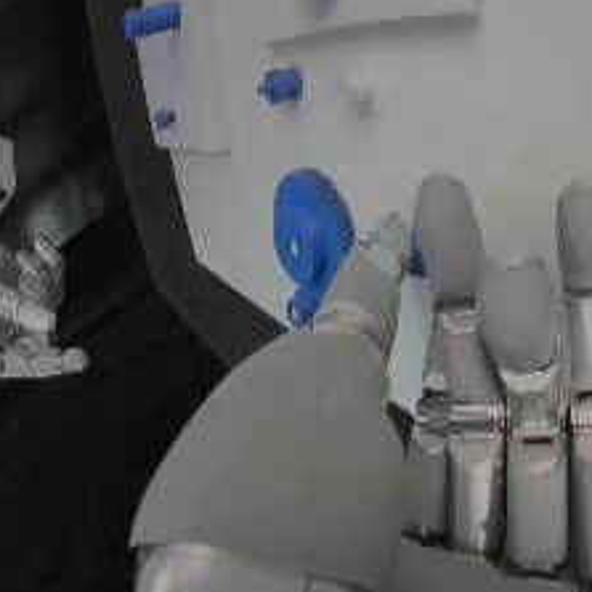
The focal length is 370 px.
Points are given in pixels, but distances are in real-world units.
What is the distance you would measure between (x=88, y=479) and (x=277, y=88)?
783 millimetres

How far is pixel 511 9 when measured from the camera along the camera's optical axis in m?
0.092

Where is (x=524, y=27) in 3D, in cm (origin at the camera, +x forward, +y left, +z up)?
(9.1, -6.9, 7.3)

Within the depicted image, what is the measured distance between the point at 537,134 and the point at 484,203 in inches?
1.22

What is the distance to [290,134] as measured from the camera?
19.9 cm

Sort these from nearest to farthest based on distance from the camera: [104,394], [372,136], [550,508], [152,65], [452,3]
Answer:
1. [550,508]
2. [452,3]
3. [372,136]
4. [152,65]
5. [104,394]

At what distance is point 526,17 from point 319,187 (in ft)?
0.376

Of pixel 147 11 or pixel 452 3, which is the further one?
pixel 147 11

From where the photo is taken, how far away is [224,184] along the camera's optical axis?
28.0cm

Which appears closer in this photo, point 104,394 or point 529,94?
point 529,94

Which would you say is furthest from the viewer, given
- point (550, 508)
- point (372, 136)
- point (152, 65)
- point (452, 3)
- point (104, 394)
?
point (104, 394)

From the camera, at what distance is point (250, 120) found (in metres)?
0.222

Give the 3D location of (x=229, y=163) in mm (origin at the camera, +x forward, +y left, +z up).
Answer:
(262, 50, 76)

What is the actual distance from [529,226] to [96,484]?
2.721 ft

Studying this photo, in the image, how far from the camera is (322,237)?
0.188 m

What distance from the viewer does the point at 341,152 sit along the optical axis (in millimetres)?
174

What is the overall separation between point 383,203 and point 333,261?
0.132 ft

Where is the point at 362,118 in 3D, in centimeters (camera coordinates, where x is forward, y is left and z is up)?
(15.6, -2.7, 6.5)

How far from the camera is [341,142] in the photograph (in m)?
0.171

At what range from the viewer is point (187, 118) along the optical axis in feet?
0.873

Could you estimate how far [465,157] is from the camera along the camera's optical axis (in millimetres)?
125

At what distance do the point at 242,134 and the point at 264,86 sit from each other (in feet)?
0.214
